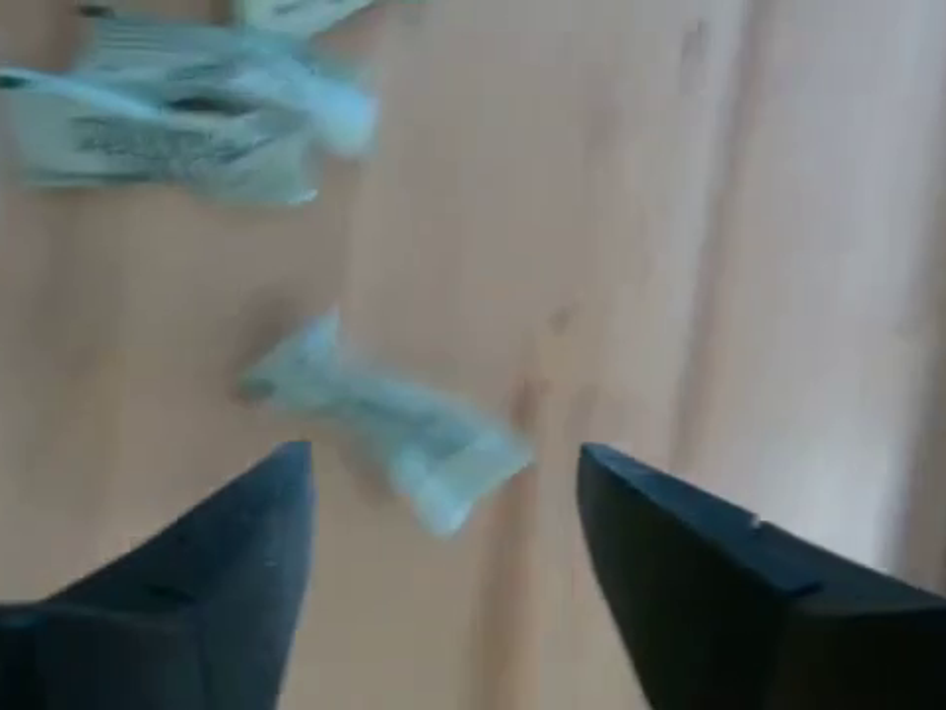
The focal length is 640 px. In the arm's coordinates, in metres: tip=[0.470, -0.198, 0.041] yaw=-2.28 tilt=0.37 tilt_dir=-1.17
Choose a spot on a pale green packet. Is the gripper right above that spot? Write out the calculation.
Pale green packet: at (446, 450)
Going straight down, the gripper lands at: (410, 432)
Gap right in the image ≈ 0.008 m
Gap up in the image ≈ -0.005 m
Image right, in the arm's axes = (cos(yaw), sin(yaw)) = (cos(-2.28), sin(-2.28)) = (-0.651, -0.759)
Image up, in the arm's axes = (-sin(yaw), cos(yaw)) = (0.759, -0.651)
Move = gap right × image right + gap up × image up = 0.008 × (-0.651, -0.759) + (-0.005) × (0.759, -0.651) = (-0.009, -0.003) m
Target = tip + move = (0.470, -0.198) + (-0.009, -0.003) = (0.461, -0.201) m
Distance to move = √((-0.009)² + (-0.003)²) = 0.009 m
Lined up (within 0.02 m)? 0.009 < 0.02, so yes
